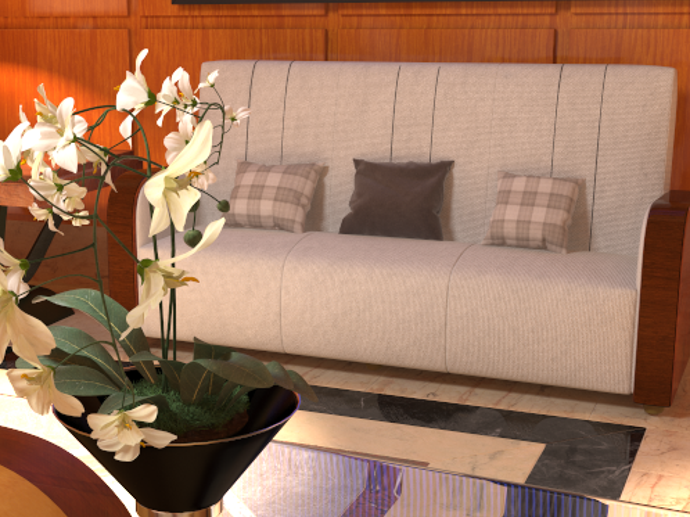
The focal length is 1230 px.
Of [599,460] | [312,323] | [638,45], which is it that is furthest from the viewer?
[638,45]

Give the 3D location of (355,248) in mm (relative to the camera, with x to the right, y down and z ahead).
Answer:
(30, -30, 3846)

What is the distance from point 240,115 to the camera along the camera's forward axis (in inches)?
74.1

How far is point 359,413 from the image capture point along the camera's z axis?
352 cm

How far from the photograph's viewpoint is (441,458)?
320 centimetres

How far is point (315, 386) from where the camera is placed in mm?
3760

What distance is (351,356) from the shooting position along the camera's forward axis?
3.80 metres

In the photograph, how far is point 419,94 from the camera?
13.2 ft

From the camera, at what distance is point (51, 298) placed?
1.69 metres

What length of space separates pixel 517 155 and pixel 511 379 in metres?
0.73

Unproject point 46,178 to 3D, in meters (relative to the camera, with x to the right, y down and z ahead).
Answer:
(-0.36, -0.10, 1.46)

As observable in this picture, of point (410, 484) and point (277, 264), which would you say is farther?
point (277, 264)

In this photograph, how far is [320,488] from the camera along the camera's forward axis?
1.76 meters

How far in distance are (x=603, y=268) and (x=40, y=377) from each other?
260cm

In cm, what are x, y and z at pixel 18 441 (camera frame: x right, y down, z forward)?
(-52, 29, 192)

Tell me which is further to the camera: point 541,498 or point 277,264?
point 277,264

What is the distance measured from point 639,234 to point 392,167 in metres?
0.79

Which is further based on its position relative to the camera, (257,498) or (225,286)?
(225,286)

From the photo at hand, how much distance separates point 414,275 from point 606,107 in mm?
788

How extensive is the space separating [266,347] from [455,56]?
1.20 m

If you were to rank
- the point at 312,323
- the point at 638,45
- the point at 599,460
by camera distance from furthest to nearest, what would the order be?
the point at 638,45 → the point at 312,323 → the point at 599,460

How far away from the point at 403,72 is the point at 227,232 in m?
0.78

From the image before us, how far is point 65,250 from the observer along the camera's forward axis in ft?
16.4
